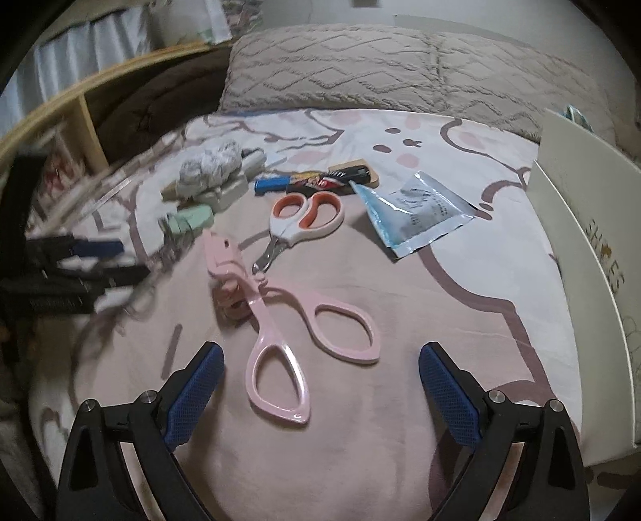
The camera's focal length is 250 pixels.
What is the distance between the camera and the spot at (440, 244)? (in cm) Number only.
15.9
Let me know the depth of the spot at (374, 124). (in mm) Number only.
350
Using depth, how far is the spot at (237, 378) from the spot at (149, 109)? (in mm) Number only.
682
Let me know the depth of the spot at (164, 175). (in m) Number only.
0.311
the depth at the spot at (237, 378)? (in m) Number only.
0.112
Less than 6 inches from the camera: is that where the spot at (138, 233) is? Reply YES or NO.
NO
